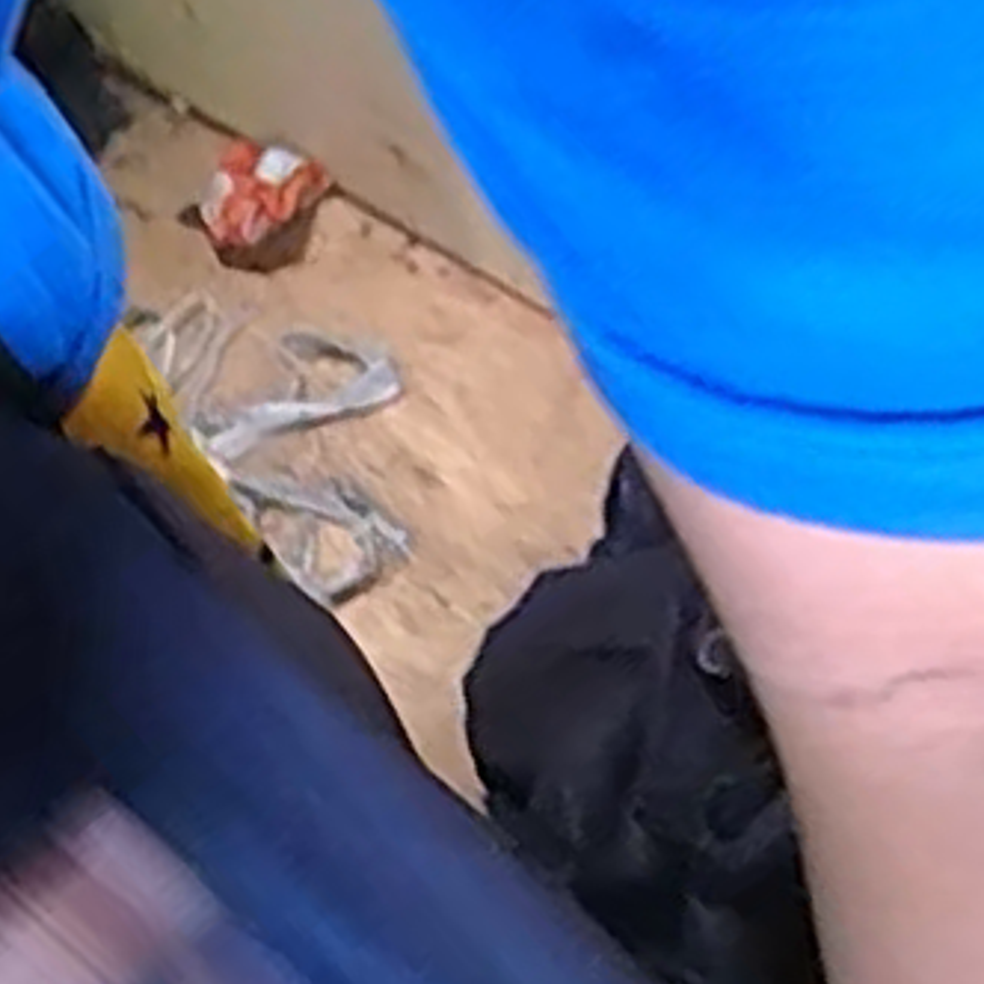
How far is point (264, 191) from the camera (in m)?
1.648
